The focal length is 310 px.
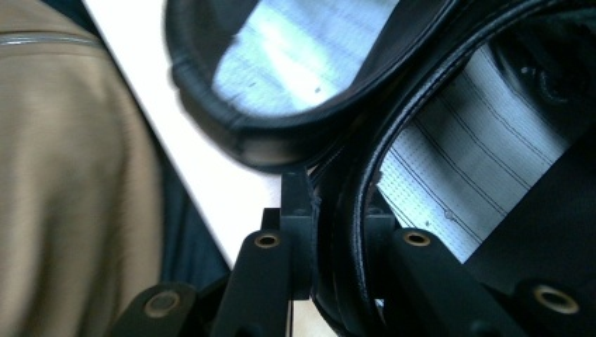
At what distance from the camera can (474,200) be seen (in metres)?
0.180

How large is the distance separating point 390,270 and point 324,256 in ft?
0.065

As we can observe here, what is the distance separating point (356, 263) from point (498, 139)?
15.1cm

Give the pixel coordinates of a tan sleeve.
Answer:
[72, 174]

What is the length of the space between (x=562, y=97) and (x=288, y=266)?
0.631 feet

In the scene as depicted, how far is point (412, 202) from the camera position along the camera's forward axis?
18.0 cm

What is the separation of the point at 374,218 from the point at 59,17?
0.897 feet

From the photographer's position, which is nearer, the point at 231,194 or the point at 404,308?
the point at 404,308

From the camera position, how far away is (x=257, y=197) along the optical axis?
17.9 cm

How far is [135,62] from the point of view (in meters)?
0.177

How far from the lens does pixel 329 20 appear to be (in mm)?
172

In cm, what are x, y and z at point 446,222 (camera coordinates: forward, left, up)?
(18.1, -8.9, -3.2)

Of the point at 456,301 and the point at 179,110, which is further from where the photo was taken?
the point at 179,110

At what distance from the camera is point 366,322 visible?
71 millimetres

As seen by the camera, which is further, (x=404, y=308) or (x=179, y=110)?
(x=179, y=110)

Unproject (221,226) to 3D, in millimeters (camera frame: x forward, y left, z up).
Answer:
(180, 45, -35)

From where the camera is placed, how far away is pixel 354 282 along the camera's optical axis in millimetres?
72

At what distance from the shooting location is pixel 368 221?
76 mm
